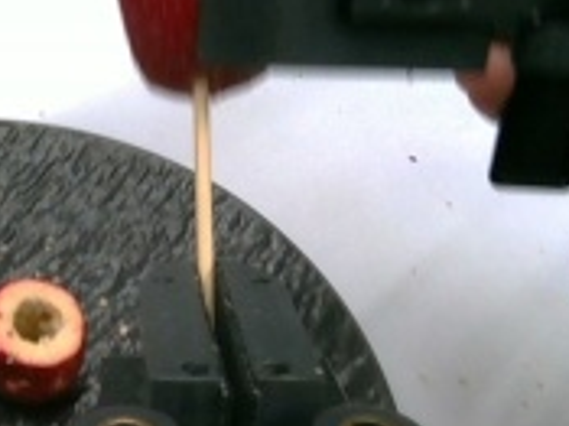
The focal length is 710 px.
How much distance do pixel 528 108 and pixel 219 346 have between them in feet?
0.31

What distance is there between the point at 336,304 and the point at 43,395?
8.7cm

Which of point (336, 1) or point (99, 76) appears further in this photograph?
point (99, 76)

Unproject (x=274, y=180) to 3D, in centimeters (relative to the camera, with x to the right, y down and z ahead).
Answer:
(-0.5, -1.2, 27.7)

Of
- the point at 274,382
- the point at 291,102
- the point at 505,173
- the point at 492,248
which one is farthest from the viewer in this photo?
the point at 291,102

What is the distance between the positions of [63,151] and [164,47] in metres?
0.12

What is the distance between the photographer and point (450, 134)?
0.33 m

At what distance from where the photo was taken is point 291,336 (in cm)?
8.5

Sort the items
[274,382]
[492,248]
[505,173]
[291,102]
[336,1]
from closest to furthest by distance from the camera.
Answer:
[274,382] → [336,1] → [505,173] → [492,248] → [291,102]

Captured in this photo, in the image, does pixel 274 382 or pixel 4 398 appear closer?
pixel 274 382

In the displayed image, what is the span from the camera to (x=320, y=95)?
1.072 ft

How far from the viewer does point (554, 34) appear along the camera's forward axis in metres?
0.11

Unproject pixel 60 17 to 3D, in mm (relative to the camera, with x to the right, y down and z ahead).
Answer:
(-102, -89, 315)

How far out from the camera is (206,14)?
10.7 centimetres

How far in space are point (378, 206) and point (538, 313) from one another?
0.217ft

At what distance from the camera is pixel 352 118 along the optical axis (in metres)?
0.32

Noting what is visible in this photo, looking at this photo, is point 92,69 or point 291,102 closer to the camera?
point 92,69

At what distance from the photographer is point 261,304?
0.09 meters

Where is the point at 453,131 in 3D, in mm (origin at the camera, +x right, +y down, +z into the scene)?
(71, -34, 334)

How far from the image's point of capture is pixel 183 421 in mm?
76

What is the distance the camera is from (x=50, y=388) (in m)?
0.16

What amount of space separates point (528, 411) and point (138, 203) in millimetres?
136
